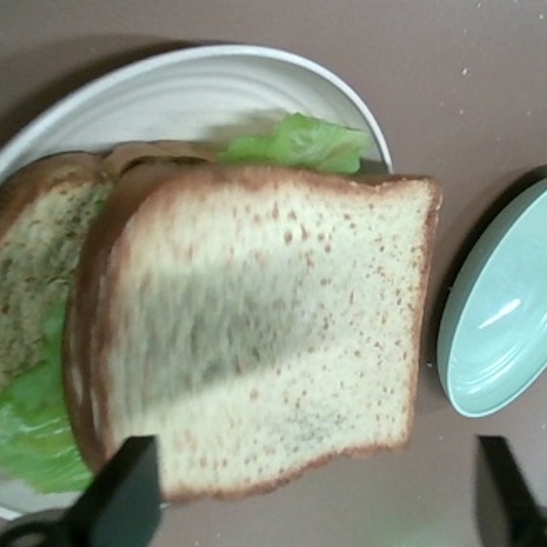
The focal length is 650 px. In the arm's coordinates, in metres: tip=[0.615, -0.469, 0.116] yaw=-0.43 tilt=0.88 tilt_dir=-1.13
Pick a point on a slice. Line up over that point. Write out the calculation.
Slice: pixel (247, 311)
Spot straight below the gripper: (214, 356)
Gap right in the image ≈ 0.013 m
Gap up in the image ≈ 0.009 m
Image right, in the arm's axes = (cos(yaw), sin(yaw)) = (cos(-0.43), sin(-0.43)) = (0.909, -0.417)
Image up, in the arm's axes = (-sin(yaw), cos(yaw)) = (0.417, 0.909)
Move = gap right * image right + gap up * image up = 0.013 * (0.909, -0.417) + 0.009 * (0.417, 0.909) = (0.016, 0.003) m
Target = tip + move = (0.615, -0.469) + (0.016, 0.003) = (0.631, -0.466) m
Length of the move = sqrt(0.016^2 + 0.003^2) = 0.016 m
Lined up before moving (within 0.02 m)? 0.016 < 0.02, so yes
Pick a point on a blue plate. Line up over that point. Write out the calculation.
Blue plate: pixel (529, 274)
Spot straight below the gripper: (214, 356)
Gap right in the image ≈ 0.288 m
Gap up in the image ≈ -0.174 m (measured in the arm's xy plane; from this camera angle, the point appears above the landing spot)
Image right, in the arm's axes = (cos(yaw), sin(yaw)) = (cos(-0.43), sin(-0.43)) = (0.909, -0.417)
Image up, in the arm's axes = (-sin(yaw), cos(yaw)) = (0.417, 0.909)
Move = gap right * image right + gap up * image up = 0.288 * (0.909, -0.417) + (-0.174) * (0.417, 0.909) = (0.189, -0.278) m
Target = tip + move = (0.615, -0.469) + (0.189, -0.278) = (0.804, -0.747) m
Length of the move = sqrt(0.189^2 + (-0.278)^2) = 0.336 m
Lined up before moving (within 0.02 m)? 0.336 >= 0.02, so no
